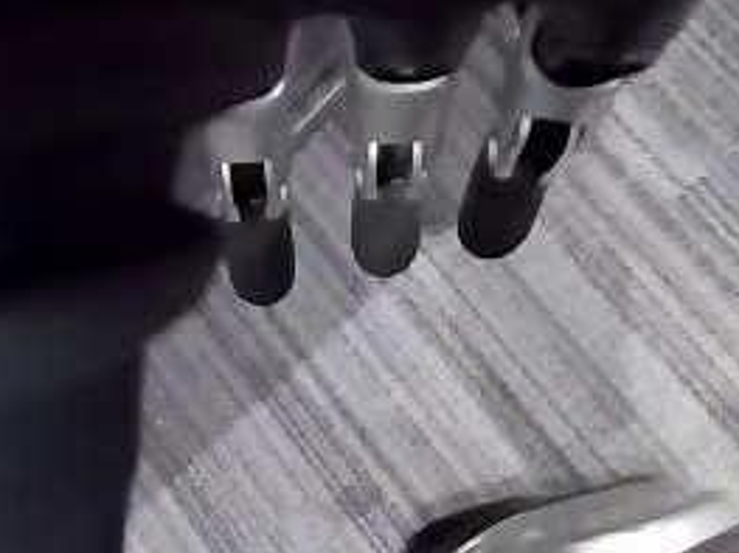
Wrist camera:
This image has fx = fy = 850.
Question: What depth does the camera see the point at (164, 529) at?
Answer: 73.9 cm

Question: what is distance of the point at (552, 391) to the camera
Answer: 66.6 cm

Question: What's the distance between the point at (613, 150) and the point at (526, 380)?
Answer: 17.9 cm

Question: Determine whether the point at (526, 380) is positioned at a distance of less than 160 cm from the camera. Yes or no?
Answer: yes

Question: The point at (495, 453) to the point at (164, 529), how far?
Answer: 30.8 cm

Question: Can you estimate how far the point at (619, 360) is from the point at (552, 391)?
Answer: 5.2 cm

